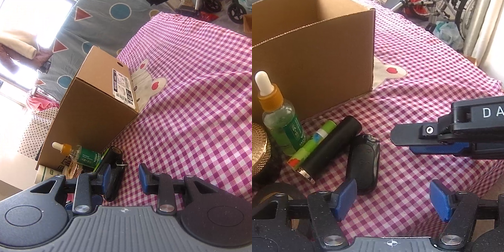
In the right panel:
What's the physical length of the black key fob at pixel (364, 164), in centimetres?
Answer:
5.5 cm
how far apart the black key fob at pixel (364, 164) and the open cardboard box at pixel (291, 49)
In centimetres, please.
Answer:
11.8 cm
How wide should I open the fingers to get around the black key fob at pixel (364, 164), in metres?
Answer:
0.028 m
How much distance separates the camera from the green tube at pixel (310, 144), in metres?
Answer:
0.177 m
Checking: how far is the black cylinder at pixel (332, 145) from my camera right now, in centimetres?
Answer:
17.4 cm
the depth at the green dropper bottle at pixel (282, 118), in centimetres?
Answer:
14.6 cm
